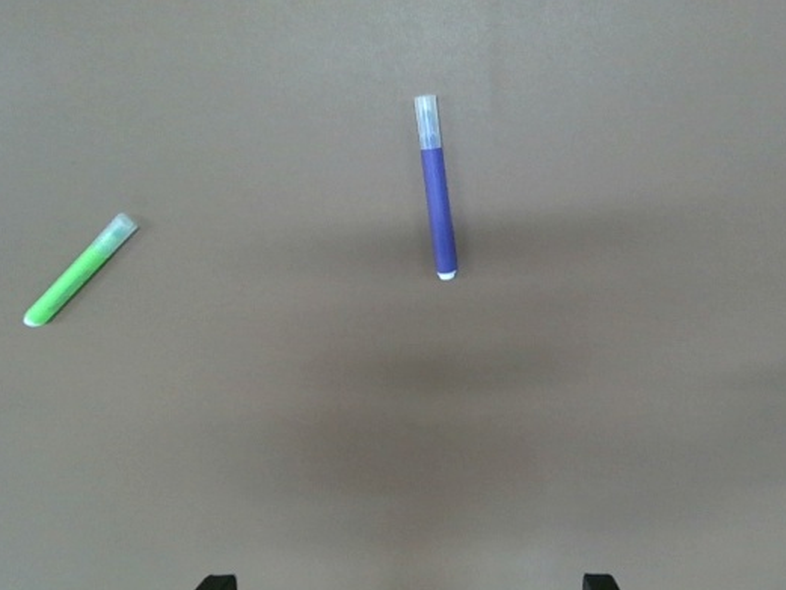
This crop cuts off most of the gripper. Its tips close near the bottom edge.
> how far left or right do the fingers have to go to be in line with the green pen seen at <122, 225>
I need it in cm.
24 centimeters to the left, approximately.
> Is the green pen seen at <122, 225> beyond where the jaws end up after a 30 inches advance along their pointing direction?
Nope.
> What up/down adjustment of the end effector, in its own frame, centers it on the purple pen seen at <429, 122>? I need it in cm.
Shift 21 centimeters up.
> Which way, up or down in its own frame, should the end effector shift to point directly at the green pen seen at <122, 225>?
It's up in the gripper's frame.
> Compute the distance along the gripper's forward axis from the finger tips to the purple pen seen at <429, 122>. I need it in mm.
Estimated 264 millimeters.
